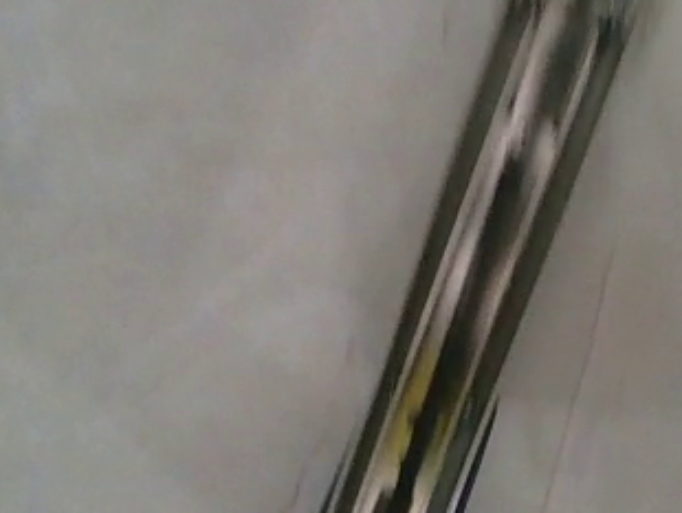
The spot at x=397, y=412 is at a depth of 16 cm.
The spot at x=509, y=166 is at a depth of 15 cm.
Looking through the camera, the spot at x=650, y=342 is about 17 cm away.
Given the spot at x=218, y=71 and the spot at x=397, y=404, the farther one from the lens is the spot at x=218, y=71.
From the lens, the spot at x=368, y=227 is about 18 cm away.
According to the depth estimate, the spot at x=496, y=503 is 18 cm from the camera.
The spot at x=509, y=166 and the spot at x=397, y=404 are 5 cm apart.
